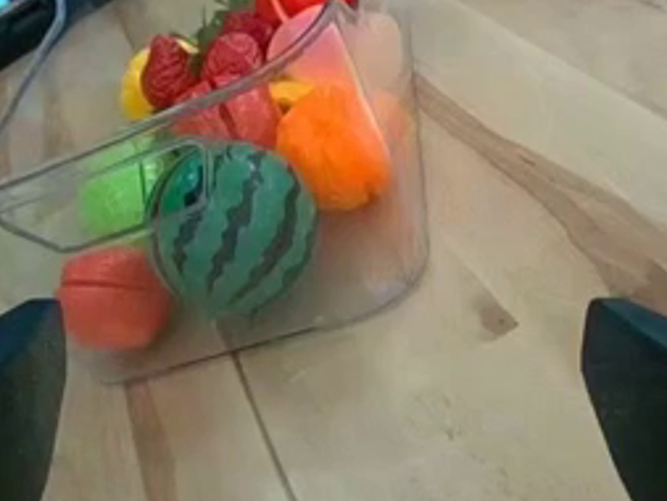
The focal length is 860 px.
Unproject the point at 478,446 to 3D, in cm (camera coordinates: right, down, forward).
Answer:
(4.0, 5.5, 24.9)

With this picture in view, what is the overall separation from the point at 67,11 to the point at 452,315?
53.7cm

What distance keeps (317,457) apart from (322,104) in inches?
4.98

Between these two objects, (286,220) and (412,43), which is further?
(412,43)

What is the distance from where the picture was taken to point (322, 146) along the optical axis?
1.045ft

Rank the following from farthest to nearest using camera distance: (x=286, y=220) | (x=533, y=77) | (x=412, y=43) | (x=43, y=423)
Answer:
(x=412, y=43) → (x=533, y=77) → (x=286, y=220) → (x=43, y=423)

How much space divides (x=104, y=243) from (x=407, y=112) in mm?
151

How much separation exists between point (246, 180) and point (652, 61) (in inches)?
6.63

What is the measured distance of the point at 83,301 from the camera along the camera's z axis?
311 mm

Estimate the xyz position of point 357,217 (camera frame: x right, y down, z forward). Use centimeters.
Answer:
(0.9, -1.4, 34.4)

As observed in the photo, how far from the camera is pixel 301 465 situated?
0.27 metres

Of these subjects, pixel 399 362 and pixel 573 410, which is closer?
pixel 573 410

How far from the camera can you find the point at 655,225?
0.28m

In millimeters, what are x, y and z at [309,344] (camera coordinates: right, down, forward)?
(-9, 32, 307)

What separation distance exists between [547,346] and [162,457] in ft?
0.44

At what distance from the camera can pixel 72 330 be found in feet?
1.03

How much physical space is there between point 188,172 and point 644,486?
207mm

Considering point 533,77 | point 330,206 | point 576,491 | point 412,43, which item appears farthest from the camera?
point 412,43

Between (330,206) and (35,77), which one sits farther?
(35,77)

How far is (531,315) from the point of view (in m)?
0.28

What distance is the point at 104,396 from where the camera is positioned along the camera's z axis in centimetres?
33.2

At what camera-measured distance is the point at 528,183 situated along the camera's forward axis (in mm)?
318

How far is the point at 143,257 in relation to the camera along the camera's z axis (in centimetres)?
30.8
